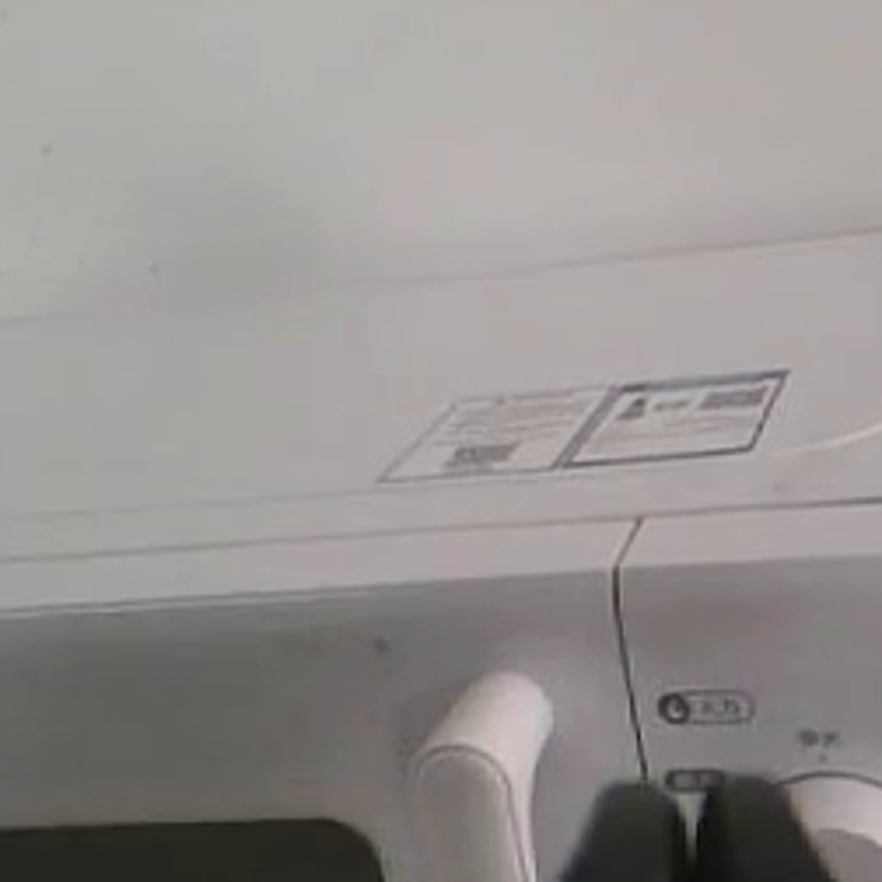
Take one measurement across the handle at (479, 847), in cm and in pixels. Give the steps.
Physical size ≈ 2.1 cm
Opposite edges: (420, 844), (532, 851)
Apparent size = √((532 − 420)² + (851 − 844)²) = 112 px
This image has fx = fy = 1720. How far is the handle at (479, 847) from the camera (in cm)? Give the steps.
Distance from the camera = focal length × physical size ÷ apparent size = 1720 × 2.1 ÷ 112 = 32.2 cm
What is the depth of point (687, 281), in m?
0.57
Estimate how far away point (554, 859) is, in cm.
35.7
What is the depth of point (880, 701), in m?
0.33
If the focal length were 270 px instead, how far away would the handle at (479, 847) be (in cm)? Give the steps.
Distance from the camera = focal length × physical size ÷ apparent size = 270 × 2.1 ÷ 112 = 5.1 cm
